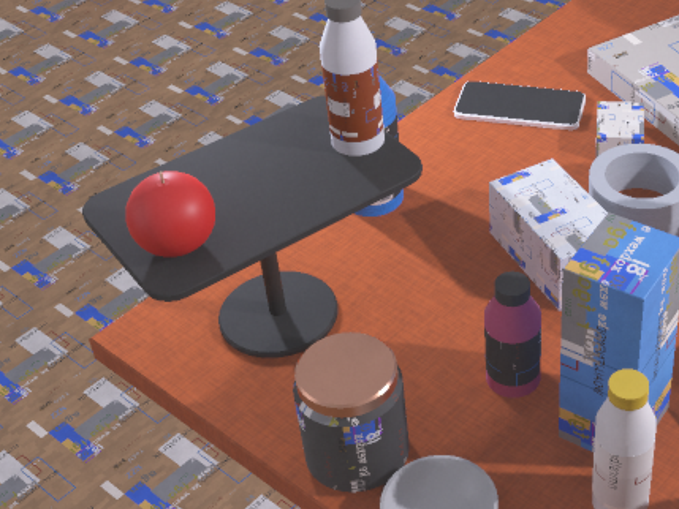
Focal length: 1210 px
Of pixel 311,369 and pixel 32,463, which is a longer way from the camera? pixel 32,463
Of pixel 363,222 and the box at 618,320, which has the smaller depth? the box at 618,320
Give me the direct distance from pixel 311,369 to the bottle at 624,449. 25.3 cm
